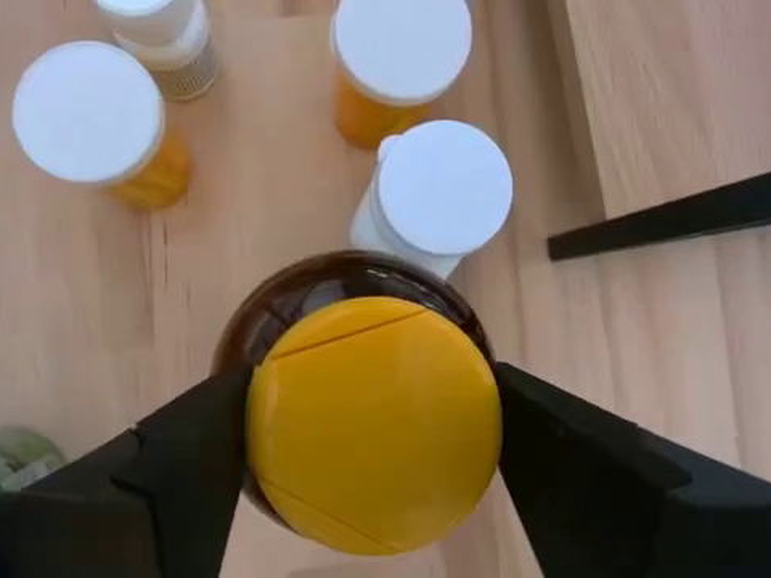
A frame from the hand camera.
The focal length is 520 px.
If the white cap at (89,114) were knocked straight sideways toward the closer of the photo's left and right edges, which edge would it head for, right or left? Left.
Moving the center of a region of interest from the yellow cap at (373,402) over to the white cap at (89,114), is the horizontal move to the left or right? Left.
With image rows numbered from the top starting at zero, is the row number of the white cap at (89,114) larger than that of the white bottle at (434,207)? No.
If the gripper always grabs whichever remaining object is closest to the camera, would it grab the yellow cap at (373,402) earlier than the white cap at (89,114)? Yes.
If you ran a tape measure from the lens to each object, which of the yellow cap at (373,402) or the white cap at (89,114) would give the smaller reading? The yellow cap.
